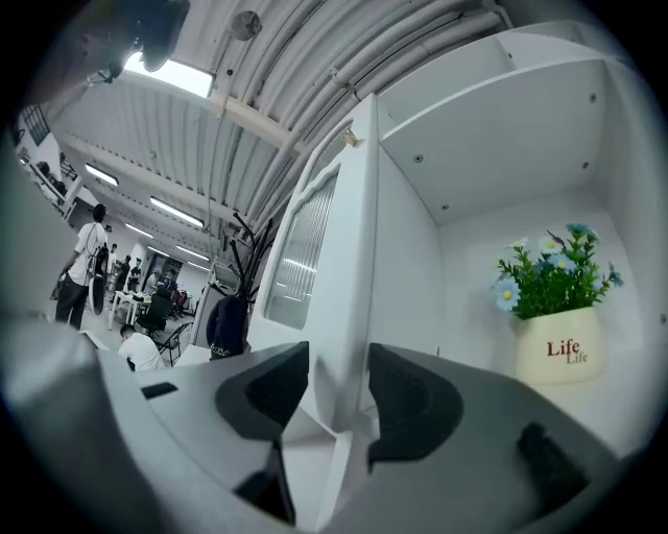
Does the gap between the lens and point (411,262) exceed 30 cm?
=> no
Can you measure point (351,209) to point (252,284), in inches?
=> 24
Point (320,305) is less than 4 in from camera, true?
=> no
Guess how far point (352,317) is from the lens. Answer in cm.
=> 11
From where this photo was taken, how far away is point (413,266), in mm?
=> 162
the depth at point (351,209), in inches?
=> 5
